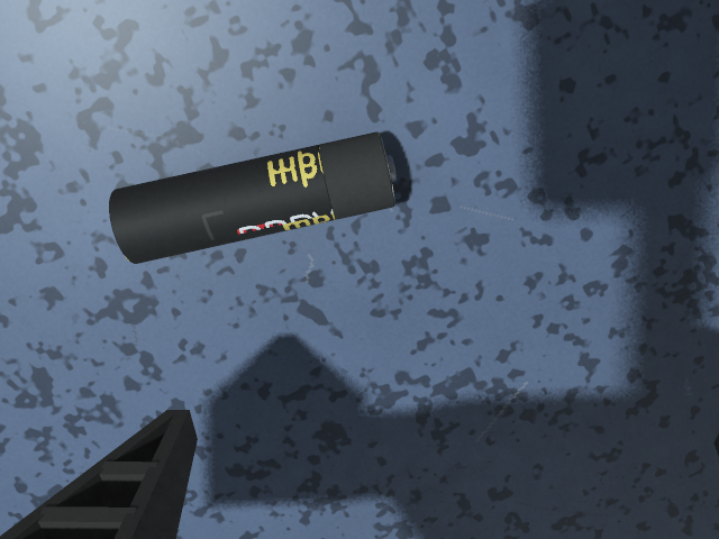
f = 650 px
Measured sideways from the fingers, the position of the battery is 35 mm left.
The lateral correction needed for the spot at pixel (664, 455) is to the right.
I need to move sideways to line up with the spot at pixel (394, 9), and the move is 10 mm left.
